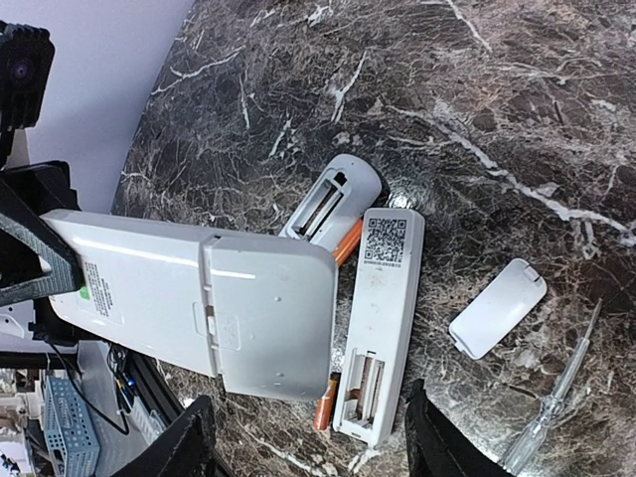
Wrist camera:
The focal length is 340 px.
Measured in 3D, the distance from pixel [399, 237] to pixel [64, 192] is 18.9 centimetres.
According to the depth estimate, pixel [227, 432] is 29.5 centimetres from the camera.
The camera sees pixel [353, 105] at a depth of 25.6 centimetres.
